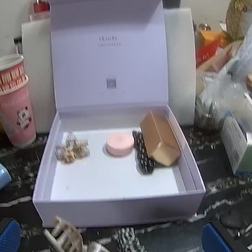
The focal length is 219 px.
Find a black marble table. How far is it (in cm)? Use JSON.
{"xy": [188, 243], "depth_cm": 26.6}
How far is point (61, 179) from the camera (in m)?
0.36
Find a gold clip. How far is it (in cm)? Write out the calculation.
Pixel: (72, 149)
Opposite edges: (68, 134), (74, 160)
Span in pixels = sqrt((74 - 68)^2 + (160 - 134)^2) = 27 px
True span ≈ 4.8 cm
Distance from the camera = focal length * true span / span in pixels = 219 * 4.8 / 27 = 38.9 cm
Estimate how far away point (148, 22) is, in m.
0.36
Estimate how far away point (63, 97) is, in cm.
41.4
